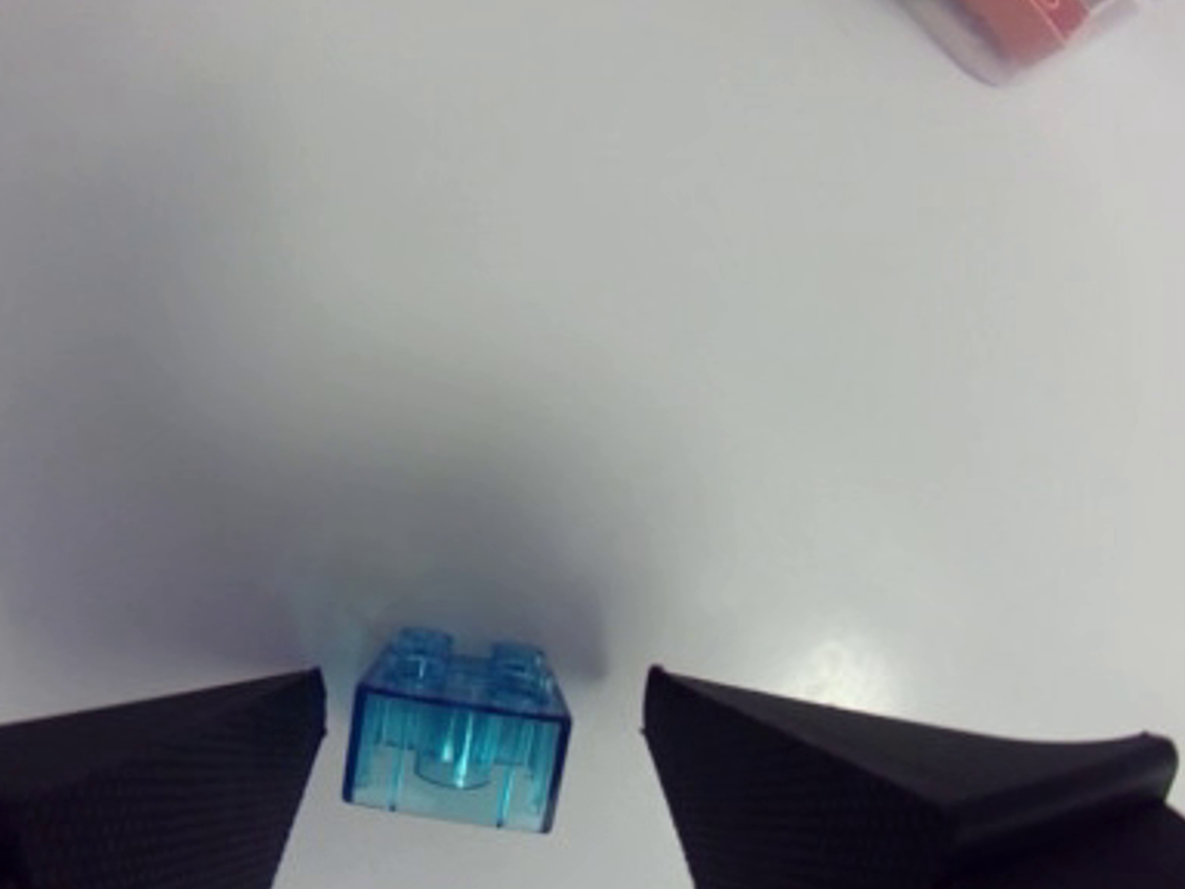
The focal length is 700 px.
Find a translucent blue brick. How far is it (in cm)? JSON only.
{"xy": [455, 726], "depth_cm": 9.7}
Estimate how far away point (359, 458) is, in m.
0.127
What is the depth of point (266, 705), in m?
0.089
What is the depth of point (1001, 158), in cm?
12.8
